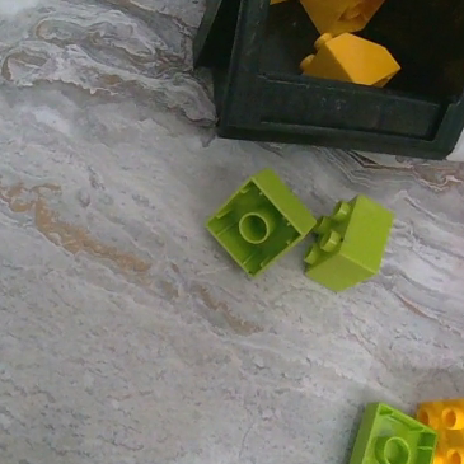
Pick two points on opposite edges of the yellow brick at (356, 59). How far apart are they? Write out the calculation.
Actual span ≈ 4.1 cm
Opposite edges: (316, 53), (398, 66)
Apparent span = √((398 − 316)² + (66 − 53)²) = 83 px
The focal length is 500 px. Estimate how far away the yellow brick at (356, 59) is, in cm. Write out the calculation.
Distance from the camera = focal length × actual span ÷ apparent span = 500 × 4.1 ÷ 83 = 24.7 cm
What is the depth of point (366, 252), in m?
0.206
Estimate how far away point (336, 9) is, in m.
0.262
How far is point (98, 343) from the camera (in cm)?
19.1
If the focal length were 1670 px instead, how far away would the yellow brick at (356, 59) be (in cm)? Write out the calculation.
Distance from the camera = focal length × actual span ÷ apparent span = 1670 × 4.1 ÷ 83 = 82.5 cm
